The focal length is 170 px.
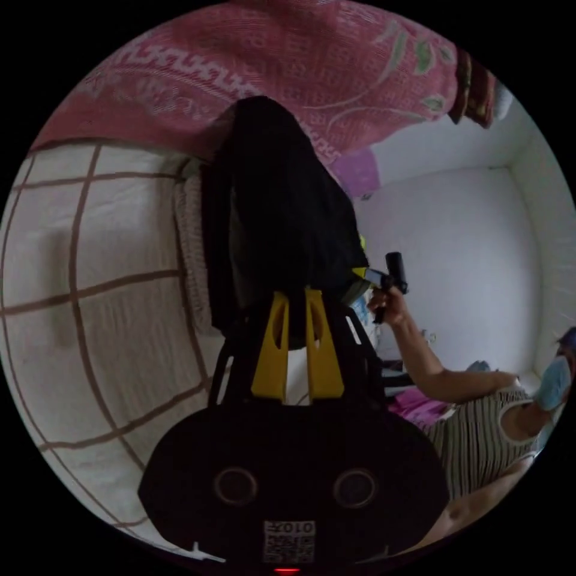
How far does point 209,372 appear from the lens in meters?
0.24
